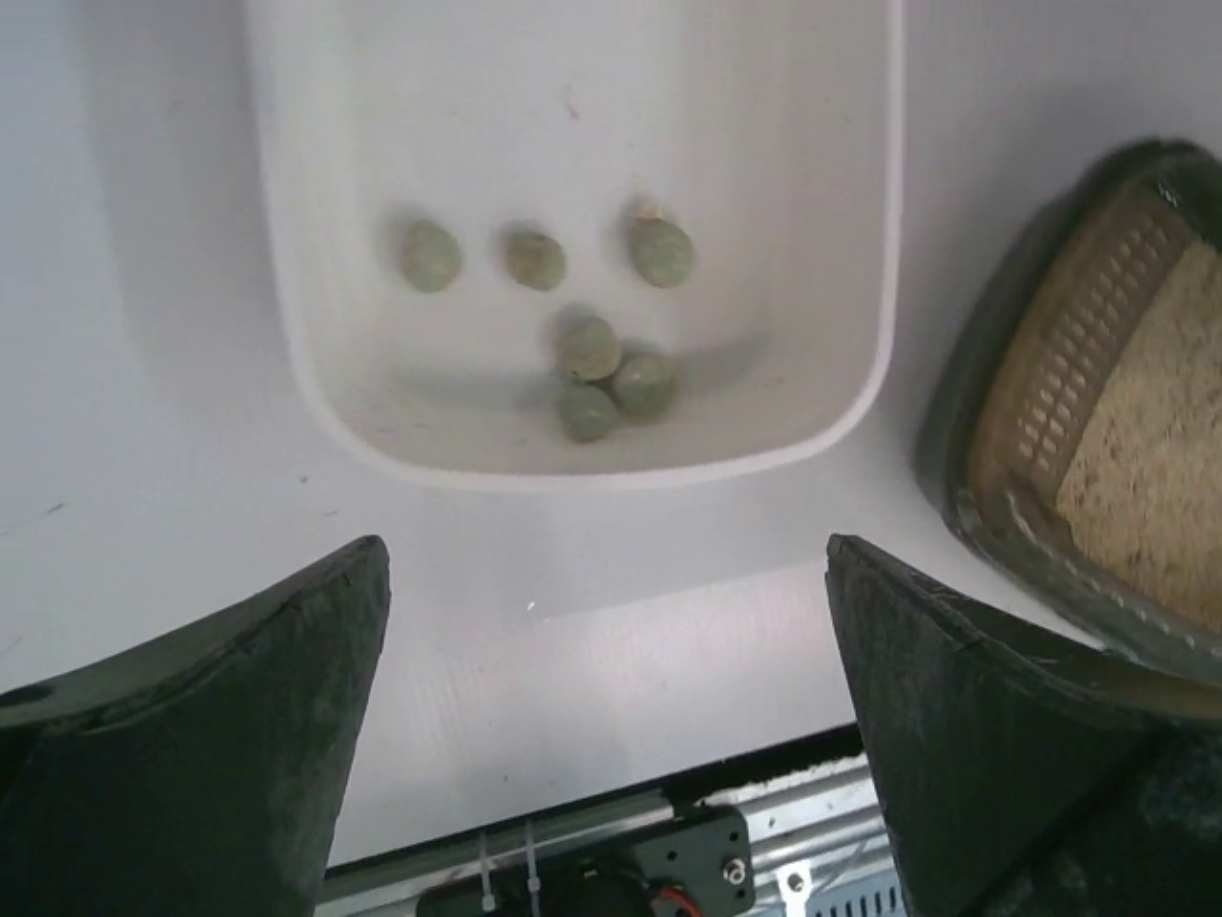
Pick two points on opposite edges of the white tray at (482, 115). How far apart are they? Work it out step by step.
Physical size ≈ 27.5 cm
Edge pixels: (273, 244), (896, 244)
Size in the image = 896 − 273 = 623 px
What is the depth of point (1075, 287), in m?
0.388
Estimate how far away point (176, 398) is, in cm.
35.9
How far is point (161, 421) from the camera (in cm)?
35.8
